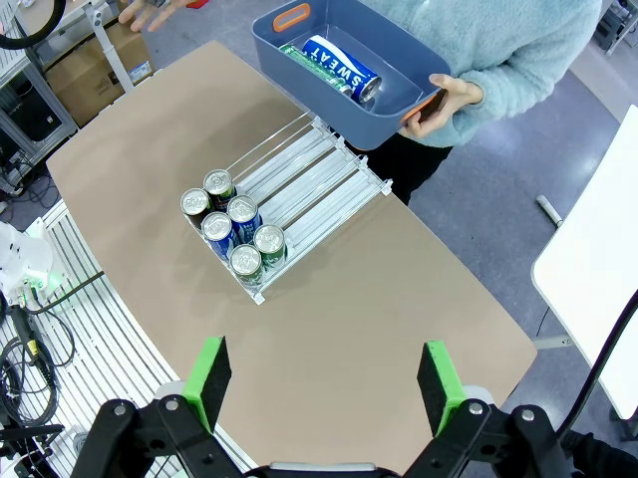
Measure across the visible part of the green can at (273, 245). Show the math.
Real size ≈ 4.7 cm
Opposite edges: (257, 249), (286, 243)
Size in pixels = √((286 - 257)² + (249 - 243)²) = 30 px
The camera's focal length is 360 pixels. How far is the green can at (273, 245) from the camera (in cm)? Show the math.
Depth = focal length · real size / size in pixels = 360 · 4.7 / 30 = 56.4 cm
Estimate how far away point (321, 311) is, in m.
0.70
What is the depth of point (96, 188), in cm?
74.2
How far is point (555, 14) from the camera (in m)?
0.39
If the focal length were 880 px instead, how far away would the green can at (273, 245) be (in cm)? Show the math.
Depth = focal length · real size / size in pixels = 880 · 4.7 / 30 = 137.9 cm
